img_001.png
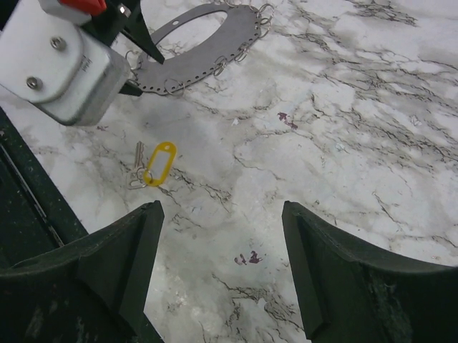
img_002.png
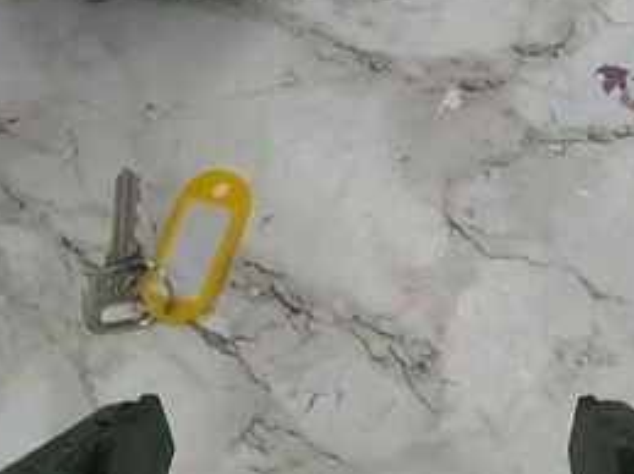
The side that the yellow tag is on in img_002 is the left.
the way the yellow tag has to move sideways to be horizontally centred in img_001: right.
